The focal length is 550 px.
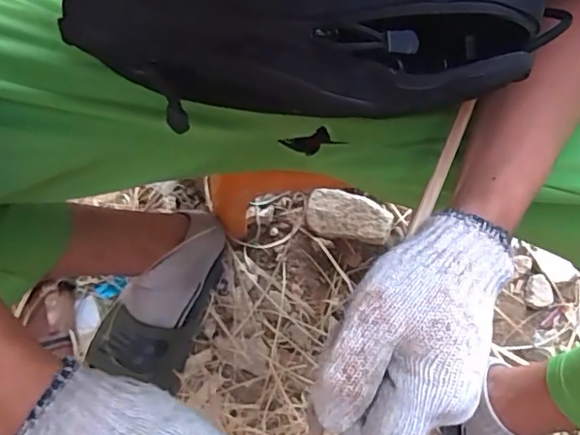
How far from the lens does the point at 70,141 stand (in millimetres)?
439

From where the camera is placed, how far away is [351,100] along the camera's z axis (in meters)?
0.28

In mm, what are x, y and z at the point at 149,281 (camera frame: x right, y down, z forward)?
(-156, 73, 641)

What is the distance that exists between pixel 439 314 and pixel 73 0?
233 mm

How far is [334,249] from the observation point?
2.530 ft

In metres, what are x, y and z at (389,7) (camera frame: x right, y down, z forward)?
(0.047, -0.099, 0.253)

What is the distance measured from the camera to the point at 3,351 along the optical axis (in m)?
0.27

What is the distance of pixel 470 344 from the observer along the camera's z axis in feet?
0.89

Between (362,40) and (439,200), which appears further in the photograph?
(439,200)

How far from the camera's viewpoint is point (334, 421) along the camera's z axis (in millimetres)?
284

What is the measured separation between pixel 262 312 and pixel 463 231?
46.8 centimetres

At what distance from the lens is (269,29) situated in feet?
0.86

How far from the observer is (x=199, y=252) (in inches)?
26.56

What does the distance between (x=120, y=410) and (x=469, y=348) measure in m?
0.17

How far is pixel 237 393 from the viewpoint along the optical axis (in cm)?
69.5

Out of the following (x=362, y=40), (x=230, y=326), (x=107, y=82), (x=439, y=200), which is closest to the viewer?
(x=362, y=40)

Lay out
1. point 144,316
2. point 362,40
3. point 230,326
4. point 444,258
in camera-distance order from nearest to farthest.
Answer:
point 362,40 → point 444,258 → point 144,316 → point 230,326

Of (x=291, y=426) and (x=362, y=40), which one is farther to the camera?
(x=291, y=426)

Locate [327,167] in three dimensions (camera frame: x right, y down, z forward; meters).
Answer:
(0.034, -0.044, 0.486)

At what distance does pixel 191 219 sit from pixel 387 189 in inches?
11.56

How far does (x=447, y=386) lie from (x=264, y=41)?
19.1cm

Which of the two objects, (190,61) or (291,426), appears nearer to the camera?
(190,61)
